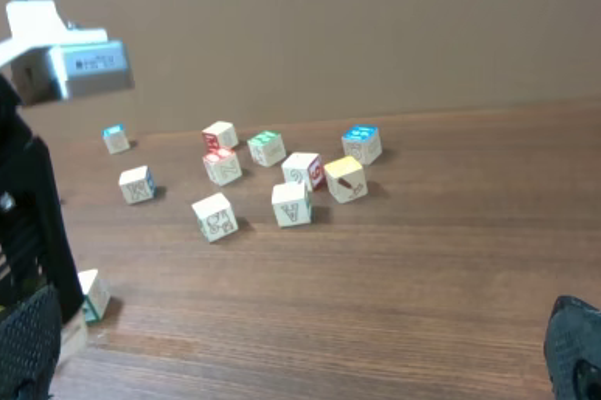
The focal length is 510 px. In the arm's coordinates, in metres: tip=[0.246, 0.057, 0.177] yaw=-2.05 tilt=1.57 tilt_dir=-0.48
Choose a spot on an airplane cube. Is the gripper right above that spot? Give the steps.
Airplane cube: at (289, 196)
Going straight down, the gripper lands: below the picture
Offset right in the picture ≈ -0.049 m
Offset up in the picture ≈ 0.318 m
Picture right, in the arm's axes = (cos(yaw), sin(yaw)) = (cos(-2.05), sin(-2.05)) = (-0.461, -0.887)
Picture up, in the arm's axes = (-sin(yaw), cos(yaw)) = (0.887, -0.461)
Move = offset right * picture right + offset up * picture up = -0.049 * (-0.461, -0.887) + 0.318 * (0.887, -0.461) = (0.305, -0.103) m
New position = tip + move = (0.246, 0.057) + (0.305, -0.103) = (0.551, -0.046) m
Length of the move = sqrt(0.305^2 + (-0.103)^2) = 0.322 m
Lined up (within 0.02 m)? 0.322 >= 0.02, so no
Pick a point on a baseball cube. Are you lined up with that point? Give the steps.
Baseball cube: at (362, 141)
Going straight down, the gripper lands: below the picture
Offset right in the picture ≈ 0.026 m
Offset up in the picture ≈ 0.402 m
Picture right, in the arm's axes = (cos(yaw), sin(yaw)) = (cos(-2.05), sin(-2.05)) = (-0.461, -0.887)
Picture up, in the arm's axes = (-sin(yaw), cos(yaw)) = (0.887, -0.461)
Move = offset right * picture right + offset up * picture up = 0.026 * (-0.461, -0.887) + 0.402 * (0.887, -0.461) = (0.345, -0.208) m
New position = tip + move = (0.246, 0.057) + (0.345, -0.208) = (0.591, -0.151) m
Length of the move = sqrt(0.345^2 + (-0.208)^2) = 0.403 m
Lined up (within 0.02 m)? 0.403 >= 0.02, so no
